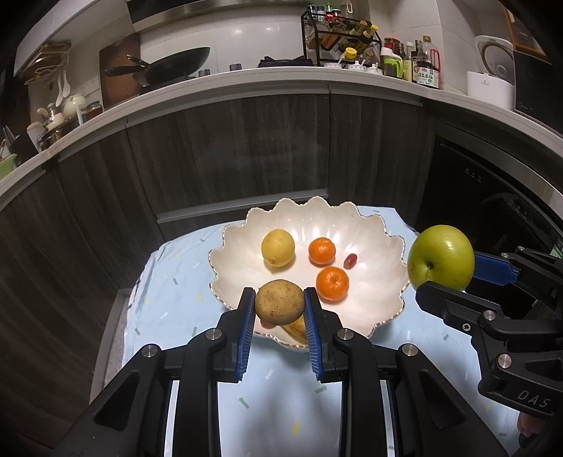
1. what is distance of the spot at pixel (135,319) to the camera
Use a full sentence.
The estimated depth of the spot at pixel (135,319) from the camera is 26.9 cm.
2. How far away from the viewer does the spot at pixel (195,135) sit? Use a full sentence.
The estimated depth of the spot at pixel (195,135) from the camera is 51.2 cm.
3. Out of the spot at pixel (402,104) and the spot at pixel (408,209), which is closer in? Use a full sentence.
Out of the spot at pixel (402,104) and the spot at pixel (408,209), closest to the camera is the spot at pixel (402,104).
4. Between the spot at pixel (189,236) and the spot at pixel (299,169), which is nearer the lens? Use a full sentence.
In the comparison between the spot at pixel (299,169) and the spot at pixel (189,236), the closer to the camera is the spot at pixel (189,236).
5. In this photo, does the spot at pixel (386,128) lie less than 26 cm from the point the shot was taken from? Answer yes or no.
no
